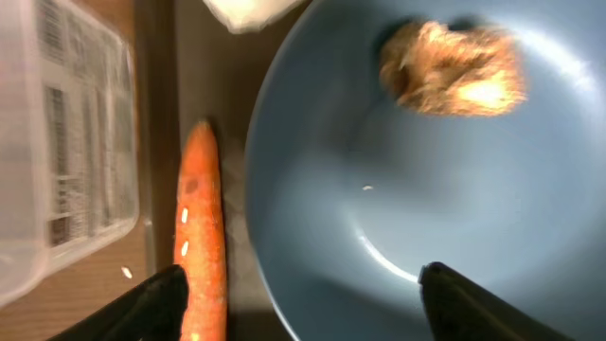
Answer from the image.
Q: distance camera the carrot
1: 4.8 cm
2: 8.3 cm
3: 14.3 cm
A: 3
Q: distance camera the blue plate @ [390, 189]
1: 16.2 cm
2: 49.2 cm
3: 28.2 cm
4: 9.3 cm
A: 1
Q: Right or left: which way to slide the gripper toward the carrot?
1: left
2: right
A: 1
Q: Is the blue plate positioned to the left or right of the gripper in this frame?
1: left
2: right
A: 2
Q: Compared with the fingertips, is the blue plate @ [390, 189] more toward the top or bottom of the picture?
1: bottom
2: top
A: 2
